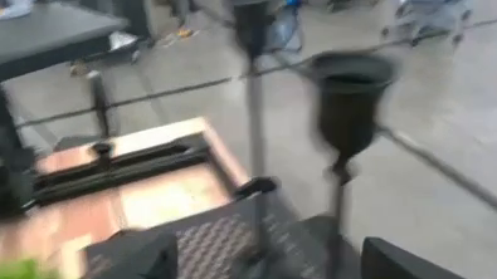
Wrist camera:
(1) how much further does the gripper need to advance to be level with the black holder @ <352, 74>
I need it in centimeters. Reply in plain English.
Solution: The axial distance from the jaws to the black holder @ <352, 74> is 8 centimeters.
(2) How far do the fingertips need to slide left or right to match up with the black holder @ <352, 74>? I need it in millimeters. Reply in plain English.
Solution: Compared with the fingertips, the black holder @ <352, 74> sits off to the side by 41 millimeters right.
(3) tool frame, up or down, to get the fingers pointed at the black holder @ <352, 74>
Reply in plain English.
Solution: For pointing at the black holder @ <352, 74>, the required vertical shift in gripper coordinates is up.
